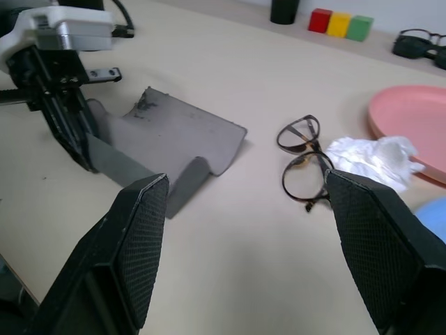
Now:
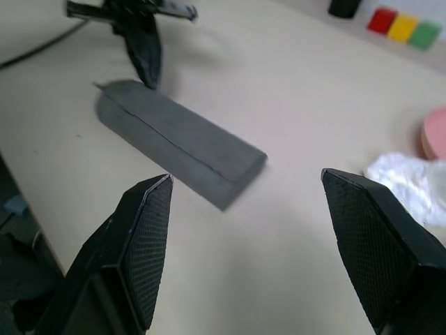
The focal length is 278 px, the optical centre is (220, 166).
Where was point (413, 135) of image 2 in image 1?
[363, 118]
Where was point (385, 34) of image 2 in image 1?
[325, 33]
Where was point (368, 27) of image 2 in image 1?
[309, 29]
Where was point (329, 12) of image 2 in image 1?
[271, 20]
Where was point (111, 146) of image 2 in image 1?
[78, 181]
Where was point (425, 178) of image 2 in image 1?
[374, 156]
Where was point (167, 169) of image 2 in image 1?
hidden
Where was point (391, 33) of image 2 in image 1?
[329, 31]
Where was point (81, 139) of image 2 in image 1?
[47, 180]
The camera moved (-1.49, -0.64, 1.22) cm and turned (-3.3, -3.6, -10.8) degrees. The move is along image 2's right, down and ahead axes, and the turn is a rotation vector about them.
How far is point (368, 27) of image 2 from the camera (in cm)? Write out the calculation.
Same point in image 1: (309, 29)
Lens distortion: small
Corrected for the turn = (309, 29) rotated by (3.3, 3.6, 10.8) degrees = (359, 27)
Shift in x = 359 − 368 = -9 px, too small to triangulate
Estimated depth ≈ 59.7 cm
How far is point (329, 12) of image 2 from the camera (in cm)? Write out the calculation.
Same point in image 1: (271, 20)
Lens distortion: small
Corrected for the turn = (271, 20) rotated by (3.3, 3.6, 10.8) degrees = (321, 11)
Shift in x = 321 − 329 = -8 px, too small to triangulate
Estimated depth ≈ 63.0 cm
